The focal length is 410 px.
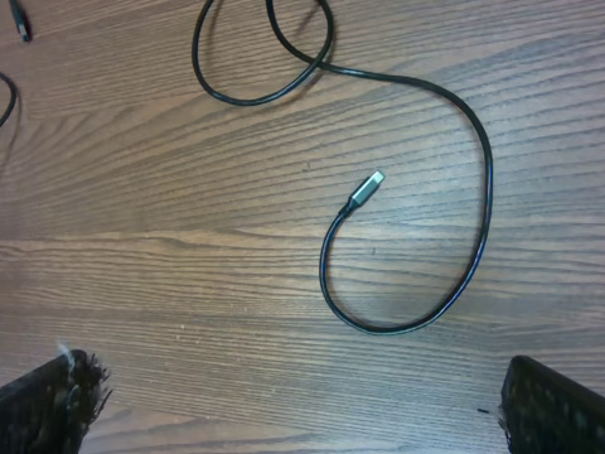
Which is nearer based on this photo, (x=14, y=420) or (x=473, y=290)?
(x=14, y=420)

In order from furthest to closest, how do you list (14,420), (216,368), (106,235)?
(106,235) → (216,368) → (14,420)

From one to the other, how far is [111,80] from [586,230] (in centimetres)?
42.1

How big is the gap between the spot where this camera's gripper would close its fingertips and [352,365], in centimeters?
23.7

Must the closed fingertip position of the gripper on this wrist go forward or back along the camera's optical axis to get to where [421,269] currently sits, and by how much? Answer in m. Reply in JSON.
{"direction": "forward", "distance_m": 0.206}

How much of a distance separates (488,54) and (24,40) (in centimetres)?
45.6

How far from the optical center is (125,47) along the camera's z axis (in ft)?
1.28

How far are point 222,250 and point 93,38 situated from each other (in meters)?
0.25

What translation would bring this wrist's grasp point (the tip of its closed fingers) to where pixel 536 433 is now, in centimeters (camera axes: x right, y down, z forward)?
(4.7, 0.8, -1.2)

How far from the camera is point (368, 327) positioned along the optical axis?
1.026ft

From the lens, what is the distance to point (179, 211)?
368 mm

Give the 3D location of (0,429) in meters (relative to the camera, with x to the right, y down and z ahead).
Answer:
(-0.048, 0.032, 0.065)

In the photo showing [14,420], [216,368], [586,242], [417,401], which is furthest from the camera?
[216,368]

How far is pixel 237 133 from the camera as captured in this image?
13.81 inches

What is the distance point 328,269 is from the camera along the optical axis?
324 millimetres

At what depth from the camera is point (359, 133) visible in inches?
12.47

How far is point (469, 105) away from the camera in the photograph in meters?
0.29

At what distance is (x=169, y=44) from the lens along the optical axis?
1.229ft

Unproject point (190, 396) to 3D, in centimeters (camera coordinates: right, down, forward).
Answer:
(-9.9, 15.1, 36.4)

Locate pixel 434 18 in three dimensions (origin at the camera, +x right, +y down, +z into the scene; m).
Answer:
(0.098, -0.155, 0.300)

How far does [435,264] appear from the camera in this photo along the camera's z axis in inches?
11.73

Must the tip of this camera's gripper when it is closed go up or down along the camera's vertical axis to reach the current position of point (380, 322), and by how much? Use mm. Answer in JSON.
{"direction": "down", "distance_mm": 38}

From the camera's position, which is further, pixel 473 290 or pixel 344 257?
pixel 344 257

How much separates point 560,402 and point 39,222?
47.4cm

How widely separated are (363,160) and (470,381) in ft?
0.59

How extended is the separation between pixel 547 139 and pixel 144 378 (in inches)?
15.24

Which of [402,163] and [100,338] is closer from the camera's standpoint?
[402,163]
